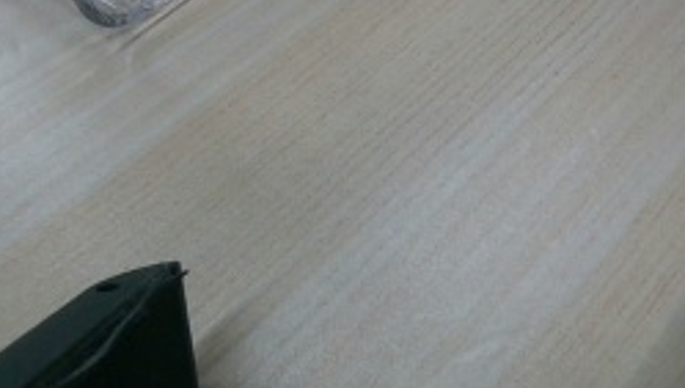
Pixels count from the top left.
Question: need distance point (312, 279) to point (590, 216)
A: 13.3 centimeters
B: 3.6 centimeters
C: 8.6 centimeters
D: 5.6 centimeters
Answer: D

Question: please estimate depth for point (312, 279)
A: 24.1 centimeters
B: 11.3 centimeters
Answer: B

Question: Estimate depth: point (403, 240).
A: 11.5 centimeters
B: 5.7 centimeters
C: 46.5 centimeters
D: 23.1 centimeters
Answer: A

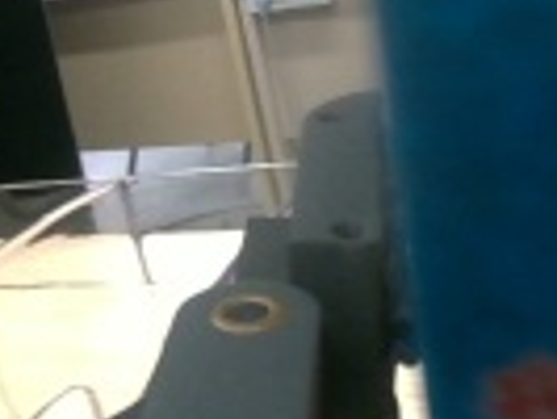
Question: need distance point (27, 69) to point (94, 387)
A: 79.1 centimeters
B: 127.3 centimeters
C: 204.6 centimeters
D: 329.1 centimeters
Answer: B

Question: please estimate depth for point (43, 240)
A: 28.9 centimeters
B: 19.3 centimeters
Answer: A

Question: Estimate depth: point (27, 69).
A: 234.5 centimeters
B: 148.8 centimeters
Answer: B

